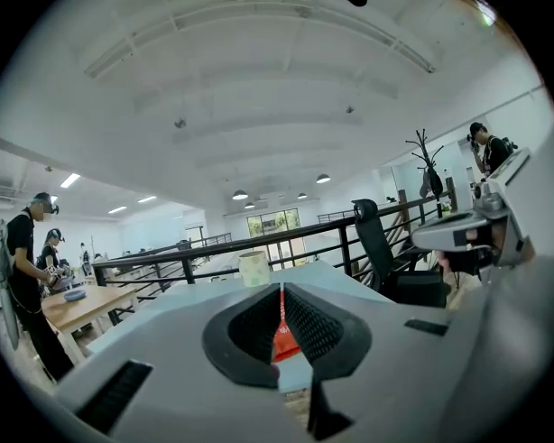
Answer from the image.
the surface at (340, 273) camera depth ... 69 centimeters
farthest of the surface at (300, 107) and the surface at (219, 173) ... the surface at (219, 173)
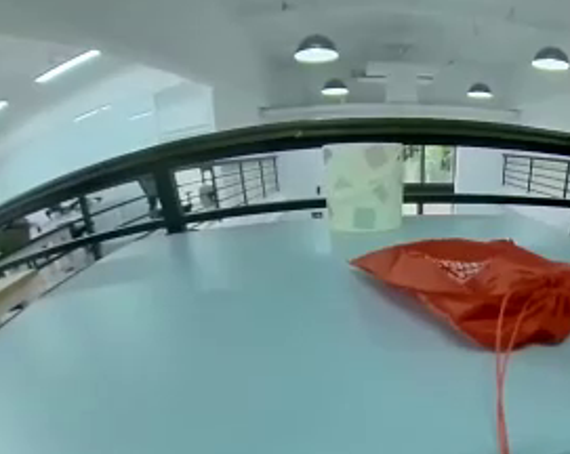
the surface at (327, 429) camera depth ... 18 centimeters
